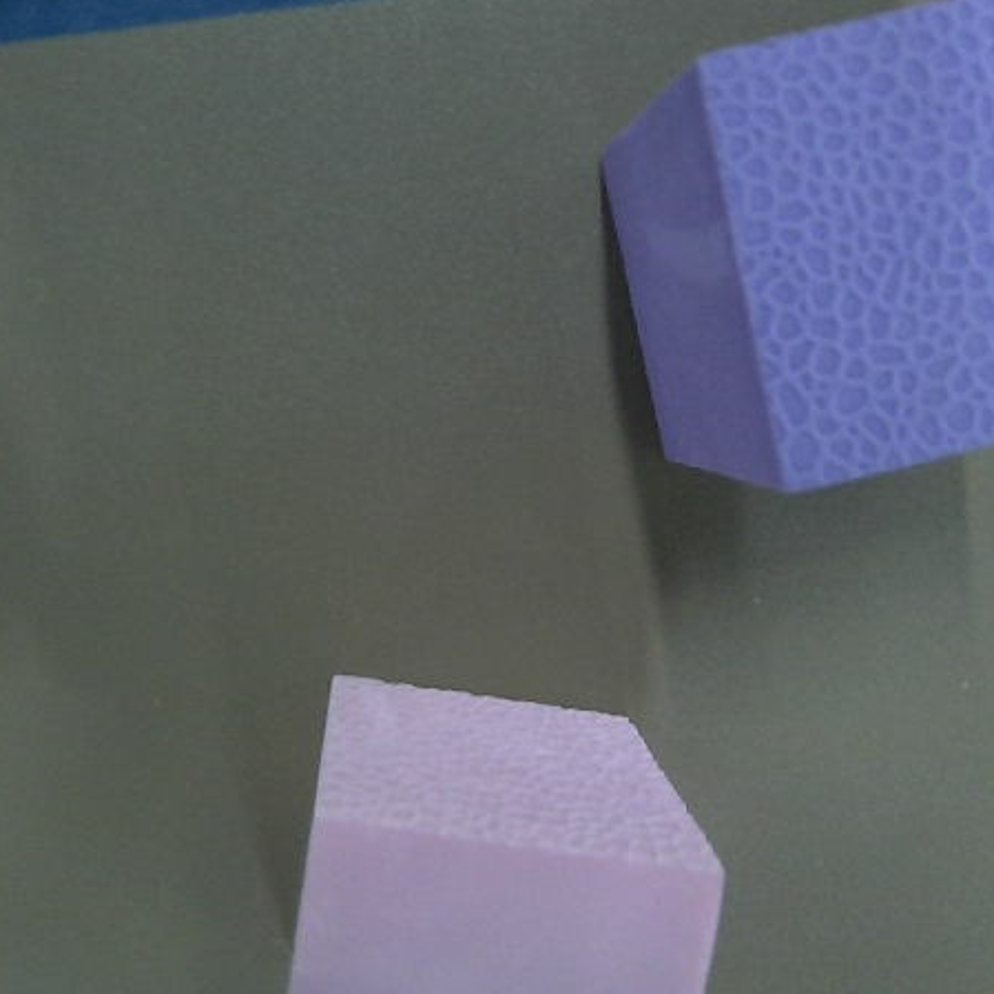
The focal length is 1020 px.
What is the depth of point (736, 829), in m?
0.210
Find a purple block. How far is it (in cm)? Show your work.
Location: (857, 206)
Opposite edges: (844, 25), (941, 455)
Size in the image = √((941 − 844)² + (455 − 25)²) = 441 px
Physical size ≈ 5.9 cm
Depth = focal length × physical size ÷ size in the image = 1020 × 5.9 ÷ 441 = 13.6 cm
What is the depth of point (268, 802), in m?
0.207
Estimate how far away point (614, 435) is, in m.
0.200
